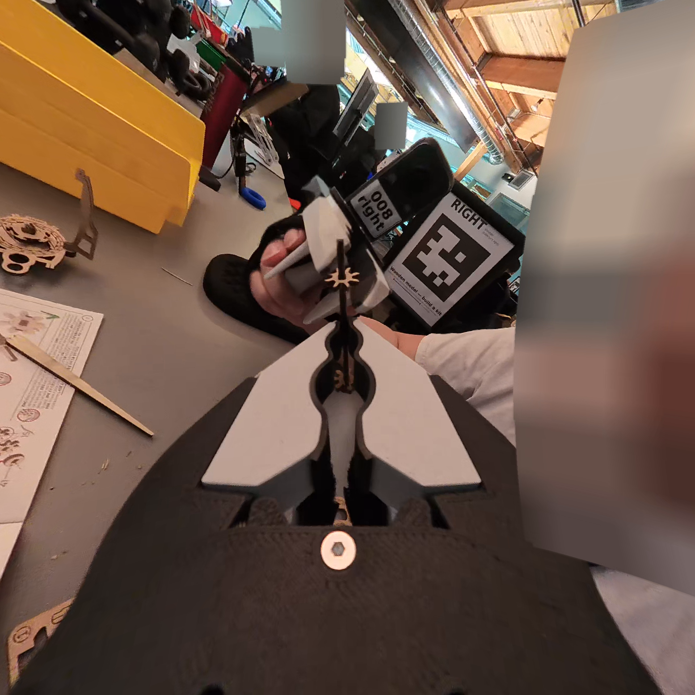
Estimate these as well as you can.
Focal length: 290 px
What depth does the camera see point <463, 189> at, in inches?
26.1
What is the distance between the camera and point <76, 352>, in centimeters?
20.5
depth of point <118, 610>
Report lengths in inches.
1.7
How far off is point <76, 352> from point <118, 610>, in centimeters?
22.7
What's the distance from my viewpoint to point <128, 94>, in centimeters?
39.8
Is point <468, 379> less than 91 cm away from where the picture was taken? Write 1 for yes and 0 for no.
1
